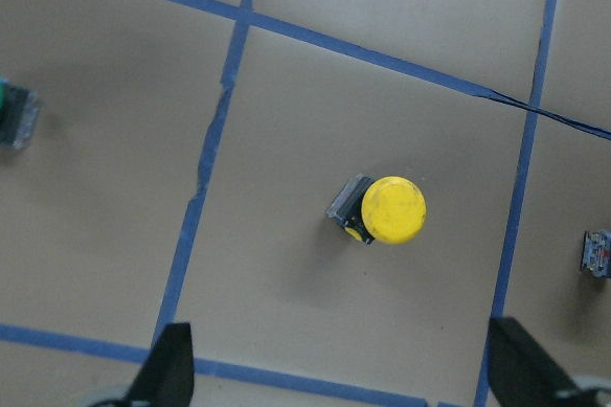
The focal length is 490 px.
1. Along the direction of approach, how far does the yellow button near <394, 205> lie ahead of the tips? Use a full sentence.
The forward distance from the fingertips along the gripper's axis to the yellow button near <394, 205> is 119 mm.
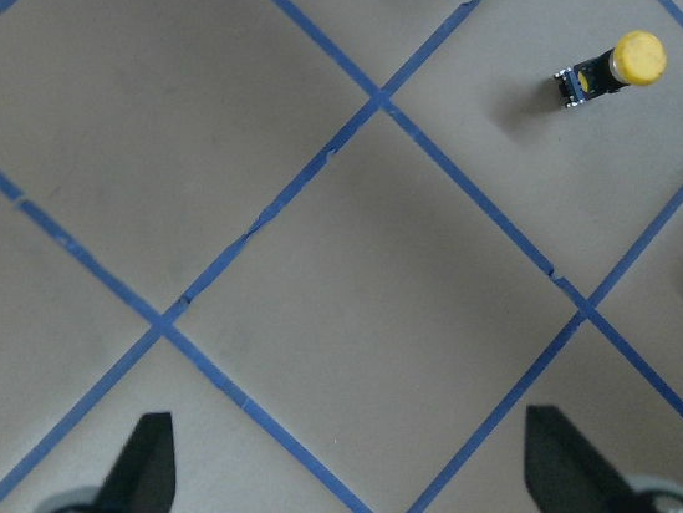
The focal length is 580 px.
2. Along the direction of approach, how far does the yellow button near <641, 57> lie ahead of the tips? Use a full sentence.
The forward distance from the fingertips along the gripper's axis to the yellow button near <641, 57> is 258 mm.
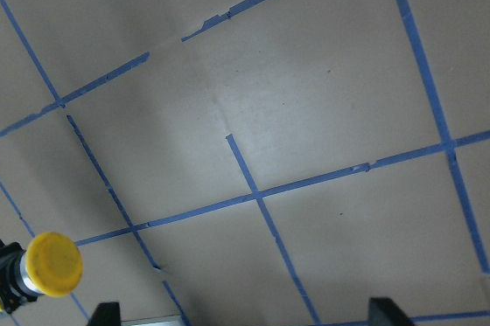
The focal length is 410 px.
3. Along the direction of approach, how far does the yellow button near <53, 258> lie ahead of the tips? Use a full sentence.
The forward distance from the fingertips along the gripper's axis to the yellow button near <53, 258> is 181 mm.
